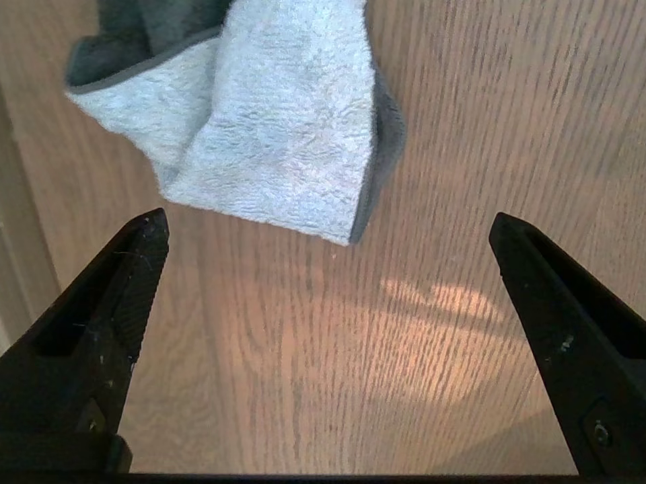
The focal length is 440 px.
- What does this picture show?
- A light and dark grey cloth lies on a brown wood-grain surface, with two black gripper fingers reaching in from the lower left and right.
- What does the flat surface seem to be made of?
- Wood, or a wood-look material
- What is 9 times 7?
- It's 63
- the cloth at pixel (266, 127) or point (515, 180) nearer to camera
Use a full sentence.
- Out of the cloth at pixel (266, 127) and point (515, 180), closest to the camera is the cloth at pixel (266, 127).
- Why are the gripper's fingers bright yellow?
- The gripper's fingers are black, not yellow.
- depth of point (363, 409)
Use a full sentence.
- The estimated depth of point (363, 409) from the camera is 14.4 in.
